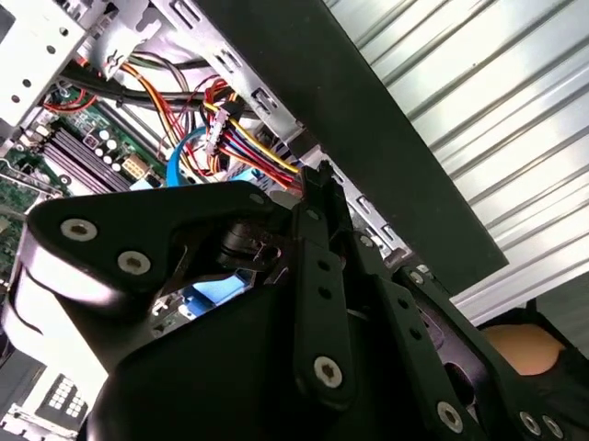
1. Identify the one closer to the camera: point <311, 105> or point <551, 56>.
Point <311, 105>
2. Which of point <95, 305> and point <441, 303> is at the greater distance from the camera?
Point <441, 303>
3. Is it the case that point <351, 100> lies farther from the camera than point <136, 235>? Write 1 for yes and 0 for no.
1
